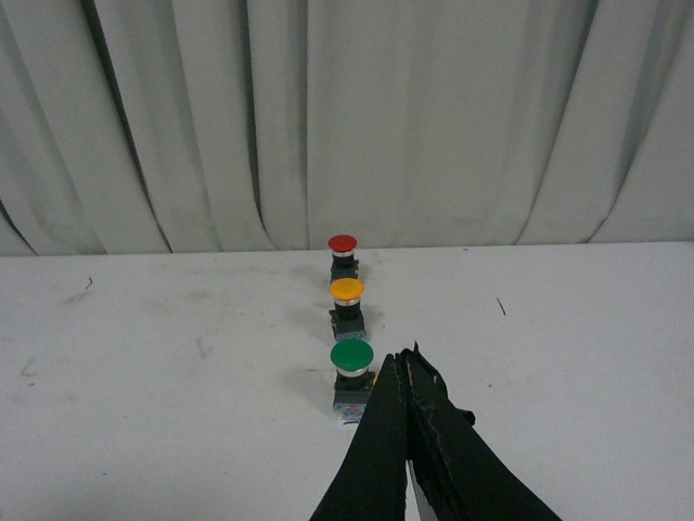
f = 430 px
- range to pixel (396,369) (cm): 9.4
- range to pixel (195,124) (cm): 57.0
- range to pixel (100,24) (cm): 52.5
